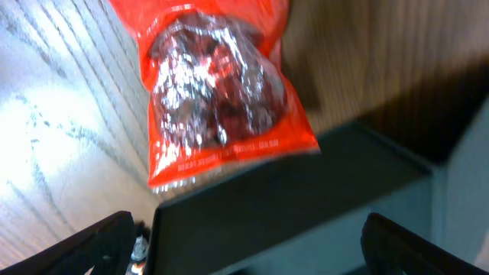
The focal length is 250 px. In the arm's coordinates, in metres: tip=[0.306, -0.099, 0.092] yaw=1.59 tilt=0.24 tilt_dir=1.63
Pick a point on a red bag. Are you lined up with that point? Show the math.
Red bag: pixel (226, 114)
Where the gripper would land: (220, 152)
Error right in the image ≈ 0.005 m
Error up in the image ≈ 0.022 m
Image right, in the arm's axes = (cos(yaw), sin(yaw)) = (cos(1.59), sin(1.59)) = (-0.019, 1.000)
Image up, in the arm's axes = (-sin(yaw), cos(yaw)) = (-1.000, -0.019)
Move = error right × image right + error up × image up = 0.005 × (-0.019, 1.000) + 0.022 × (-1.000, -0.019) = (-0.022, 0.005) m
Goal = tip + move = (0.306, -0.099) + (-0.022, 0.005) = (0.284, -0.094) m
Length of the move = √((-0.022)² + 0.005²) = 0.023 m
Lined up (within 0.02 m)? 0.023 ≥ 0.02, so no
